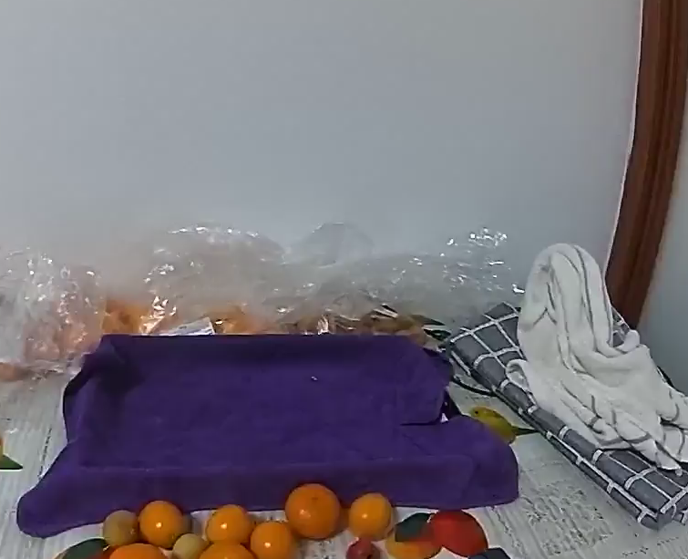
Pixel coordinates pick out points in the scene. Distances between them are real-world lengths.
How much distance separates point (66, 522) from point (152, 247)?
33.7 centimetres

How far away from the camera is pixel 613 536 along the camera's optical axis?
40.3 centimetres

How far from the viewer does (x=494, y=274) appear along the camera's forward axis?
62.0 cm

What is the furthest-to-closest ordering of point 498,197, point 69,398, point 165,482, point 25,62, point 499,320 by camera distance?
point 498,197, point 499,320, point 25,62, point 69,398, point 165,482

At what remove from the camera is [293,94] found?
620 mm

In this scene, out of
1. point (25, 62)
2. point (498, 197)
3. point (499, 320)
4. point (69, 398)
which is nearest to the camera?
point (69, 398)

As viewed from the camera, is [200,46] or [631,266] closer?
[200,46]

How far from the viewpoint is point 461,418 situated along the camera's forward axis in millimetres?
483

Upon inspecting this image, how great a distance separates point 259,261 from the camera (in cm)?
61.8

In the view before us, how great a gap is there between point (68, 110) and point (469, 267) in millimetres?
473

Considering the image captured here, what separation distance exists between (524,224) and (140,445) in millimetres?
578

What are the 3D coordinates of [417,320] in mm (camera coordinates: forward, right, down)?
(727, 96, 51)

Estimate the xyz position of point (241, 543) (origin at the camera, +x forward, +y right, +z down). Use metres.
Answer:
(0.339, -0.065, 0.174)

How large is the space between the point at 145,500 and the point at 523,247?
1.991ft

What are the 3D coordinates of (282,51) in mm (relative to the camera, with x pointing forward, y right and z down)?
(599, -59, -260)

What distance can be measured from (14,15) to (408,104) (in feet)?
1.517

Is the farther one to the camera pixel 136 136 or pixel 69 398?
pixel 136 136

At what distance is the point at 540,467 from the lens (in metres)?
0.485

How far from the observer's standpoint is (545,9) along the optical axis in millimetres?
651

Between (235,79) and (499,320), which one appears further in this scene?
(499,320)

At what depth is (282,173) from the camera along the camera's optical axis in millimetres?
650

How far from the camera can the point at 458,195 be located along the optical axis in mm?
719

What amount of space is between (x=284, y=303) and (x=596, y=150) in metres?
0.506
